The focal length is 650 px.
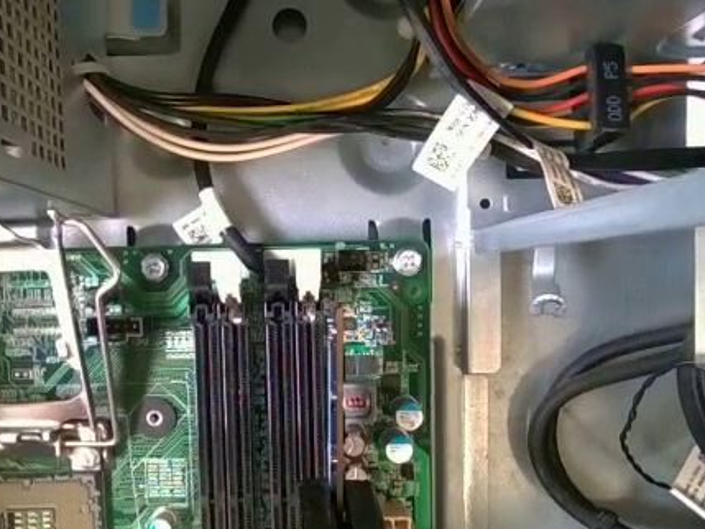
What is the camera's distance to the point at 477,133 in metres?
0.163

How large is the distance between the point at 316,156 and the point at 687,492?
0.499 feet

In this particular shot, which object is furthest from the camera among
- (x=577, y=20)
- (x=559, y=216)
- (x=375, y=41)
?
(x=375, y=41)

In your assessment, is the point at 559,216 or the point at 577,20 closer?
the point at 559,216

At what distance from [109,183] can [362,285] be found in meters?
0.079

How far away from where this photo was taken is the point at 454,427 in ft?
0.651

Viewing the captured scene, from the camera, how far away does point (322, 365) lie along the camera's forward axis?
17.9 cm

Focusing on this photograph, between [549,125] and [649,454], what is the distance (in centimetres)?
11.2

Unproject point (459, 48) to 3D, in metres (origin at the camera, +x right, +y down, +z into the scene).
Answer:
(0.023, -0.048, 0.152)

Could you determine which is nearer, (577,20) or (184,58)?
(577,20)

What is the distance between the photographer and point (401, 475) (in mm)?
184

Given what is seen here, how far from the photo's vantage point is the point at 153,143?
0.619 ft

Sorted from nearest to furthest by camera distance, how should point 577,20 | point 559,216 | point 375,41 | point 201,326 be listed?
point 559,216
point 577,20
point 201,326
point 375,41

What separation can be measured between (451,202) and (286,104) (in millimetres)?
56

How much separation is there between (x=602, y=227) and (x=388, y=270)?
0.082 m

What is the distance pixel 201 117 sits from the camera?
17.9cm

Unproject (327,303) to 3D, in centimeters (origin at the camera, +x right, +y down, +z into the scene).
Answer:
(-0.7, 1.1, 18.2)

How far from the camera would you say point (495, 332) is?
194 mm

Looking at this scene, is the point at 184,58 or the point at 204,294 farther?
the point at 184,58

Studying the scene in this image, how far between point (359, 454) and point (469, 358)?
0.043 metres

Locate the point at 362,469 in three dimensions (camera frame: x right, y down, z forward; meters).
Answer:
(0.003, 0.058, 0.180)

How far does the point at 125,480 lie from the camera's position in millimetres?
179

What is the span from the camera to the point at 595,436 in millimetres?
207
